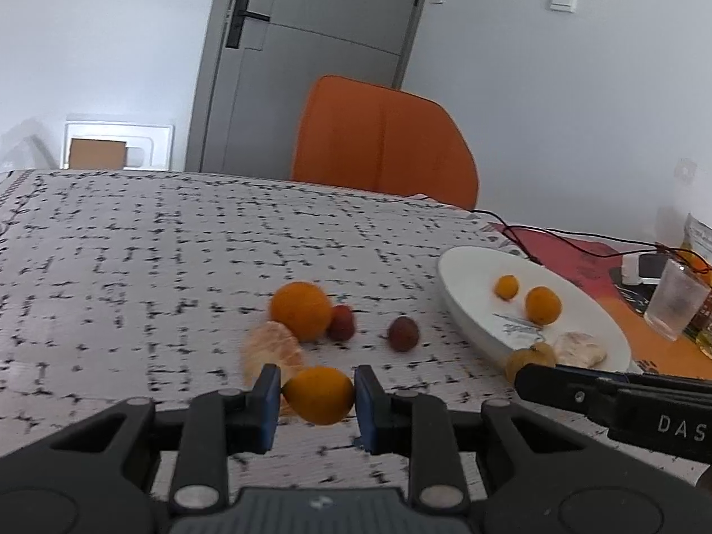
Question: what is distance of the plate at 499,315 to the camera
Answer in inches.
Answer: About 14.7 in

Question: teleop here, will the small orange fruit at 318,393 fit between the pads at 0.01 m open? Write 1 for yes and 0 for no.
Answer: 0

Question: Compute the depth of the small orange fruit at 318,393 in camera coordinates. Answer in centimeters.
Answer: About 13.2 cm

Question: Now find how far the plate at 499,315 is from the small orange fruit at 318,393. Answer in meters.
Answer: About 0.296 m

